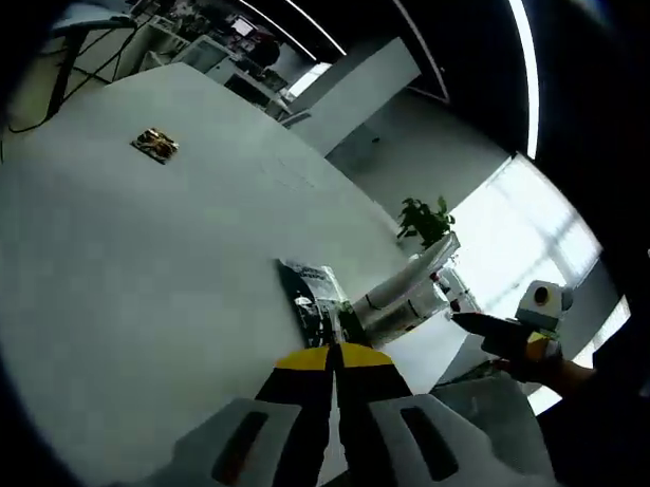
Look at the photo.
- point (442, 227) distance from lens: 1.05 metres
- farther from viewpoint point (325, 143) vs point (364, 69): Point (325, 143)
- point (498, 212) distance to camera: 2.01 metres
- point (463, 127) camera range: 2.47 metres
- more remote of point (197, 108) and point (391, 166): Point (391, 166)
